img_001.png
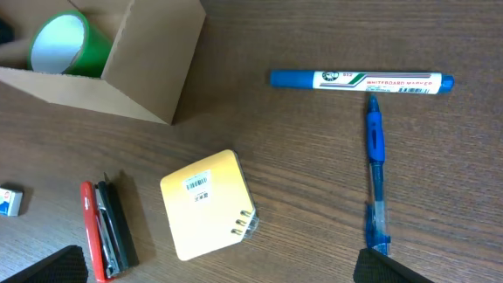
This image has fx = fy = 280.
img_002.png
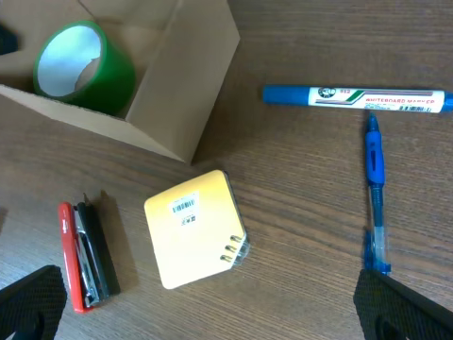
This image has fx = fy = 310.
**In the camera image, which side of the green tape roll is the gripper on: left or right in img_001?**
right

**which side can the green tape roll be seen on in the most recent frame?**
left

